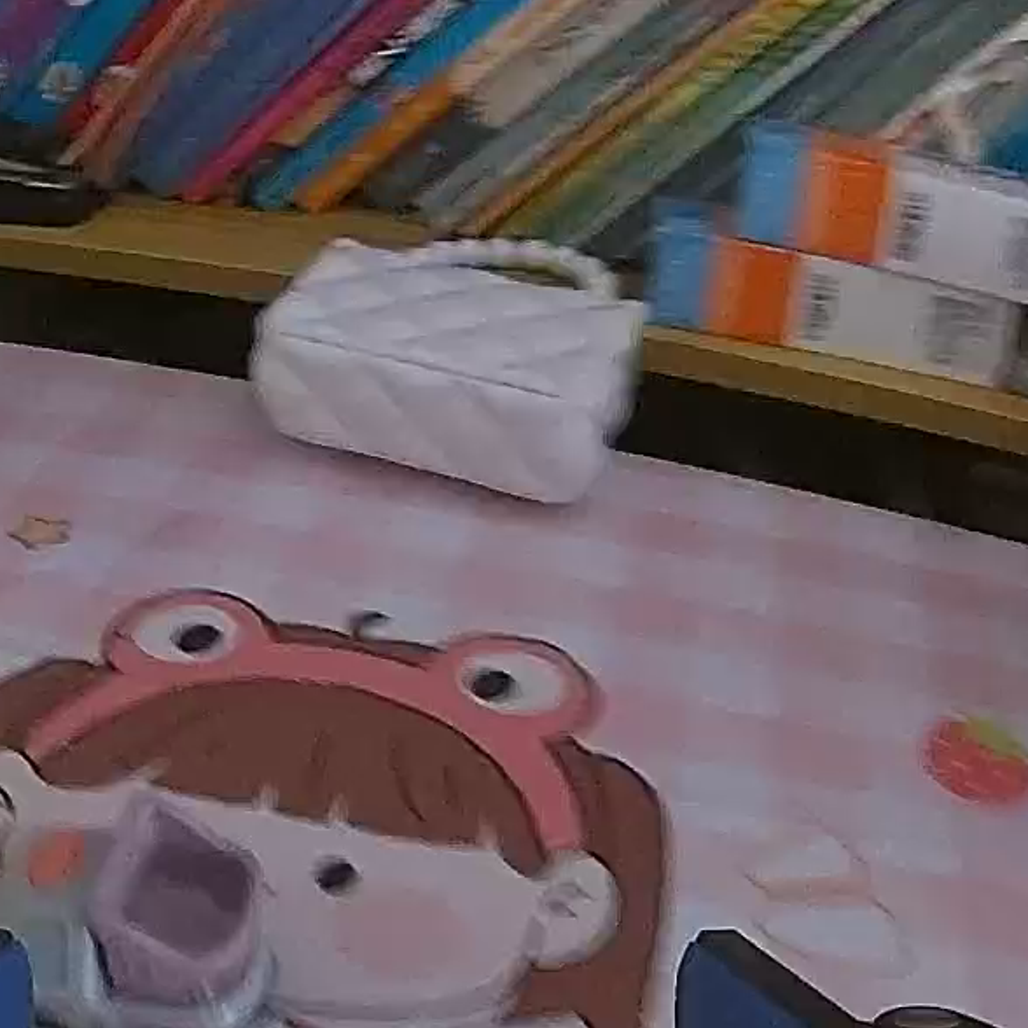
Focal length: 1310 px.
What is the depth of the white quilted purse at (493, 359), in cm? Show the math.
Real span ≈ 12.6 cm
Edges: (272, 303), (629, 394)
Apparent span = √((629 - 272)² + (394 - 303)²) = 368 px
Distance from the camera = focal length · real span / apparent span = 1310 · 12.6 / 368 = 44.9 cm
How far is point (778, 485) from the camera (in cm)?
48.9
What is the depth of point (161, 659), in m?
0.37
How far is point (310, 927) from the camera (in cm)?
29.4
